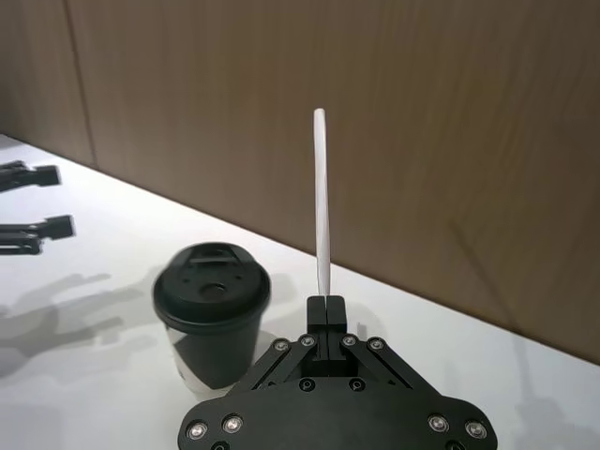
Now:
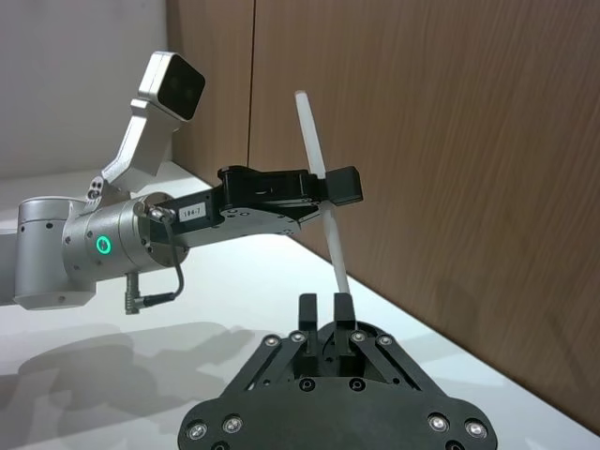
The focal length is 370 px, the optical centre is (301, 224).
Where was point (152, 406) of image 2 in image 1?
out of view
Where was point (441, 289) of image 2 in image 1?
[274, 197]
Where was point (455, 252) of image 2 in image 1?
[279, 158]
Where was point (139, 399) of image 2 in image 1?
out of view
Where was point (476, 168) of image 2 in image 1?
[280, 71]
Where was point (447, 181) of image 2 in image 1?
[258, 89]
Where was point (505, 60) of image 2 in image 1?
out of view
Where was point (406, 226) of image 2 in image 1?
[232, 143]
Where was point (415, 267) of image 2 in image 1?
[249, 182]
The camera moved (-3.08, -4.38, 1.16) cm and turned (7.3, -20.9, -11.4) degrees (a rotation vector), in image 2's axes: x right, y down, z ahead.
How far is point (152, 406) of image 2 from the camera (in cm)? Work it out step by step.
In image 1: out of view, so can't triangulate
Estimated depth: about 33.6 cm
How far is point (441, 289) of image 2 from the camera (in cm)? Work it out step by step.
In image 1: (274, 197)
Lens distortion: small
Without the rotation = (274, 197) rotated by (-7.3, 20.9, 11.4) degrees = (413, 253)
Parallax in y = 253 - 289 = -36 px
Pixels from centre = 253 - 224 = 29 px
Depth = (focal length * move down - pixels from centre * move ahead) / parallax = (370 * (-4.38) - 29 * 1.16) / (-36) = (-1620.6 - 33.64) / (-36) = -1654.24 / (-36) = 46.0 cm
